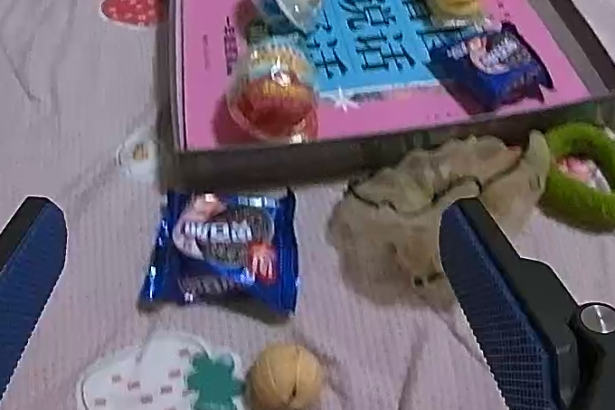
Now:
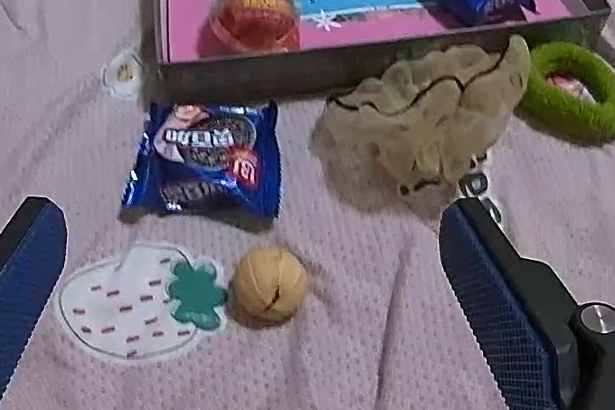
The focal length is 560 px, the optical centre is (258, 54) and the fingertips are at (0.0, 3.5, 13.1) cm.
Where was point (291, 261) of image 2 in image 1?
[308, 359]
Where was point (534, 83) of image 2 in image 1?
[550, 177]
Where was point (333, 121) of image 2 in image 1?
[350, 214]
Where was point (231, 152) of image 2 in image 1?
[250, 247]
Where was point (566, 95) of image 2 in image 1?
[580, 183]
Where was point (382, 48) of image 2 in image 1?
[400, 136]
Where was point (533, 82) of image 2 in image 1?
[549, 177]
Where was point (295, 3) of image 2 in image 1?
[313, 86]
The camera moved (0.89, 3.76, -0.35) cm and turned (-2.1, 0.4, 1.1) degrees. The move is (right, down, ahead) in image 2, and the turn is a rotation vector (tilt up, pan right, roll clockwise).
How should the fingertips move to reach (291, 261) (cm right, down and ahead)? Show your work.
Same point in image 1: (308, 359)
Lens distortion: too large to triangulate
Depth ≈ 22.9 cm
Right of the camera ≈ 1.4 cm
Down from the camera ≈ 8.9 cm
Offset = (right, down, depth) − fingertips = (1.4, 8.9, 22.9) − (0.0, 3.5, 13.1) = (1.4, 5.4, 9.8) cm
If I closed now, would that point be between the fingertips? no
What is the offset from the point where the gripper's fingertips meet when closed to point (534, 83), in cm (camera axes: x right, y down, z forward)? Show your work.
Same point in image 1: (550, 177)
Lens distortion: too large to triangulate
Depth ≈ 29.7 cm
Right of the camera ≈ 16.0 cm
Down from the camera ≈ 1.7 cm
Offset = (right, down, depth) − fingertips = (16.0, 1.7, 29.7) − (0.0, 3.5, 13.1) = (16.0, -1.8, 16.6) cm
If I closed now, would that point be between the fingertips? no
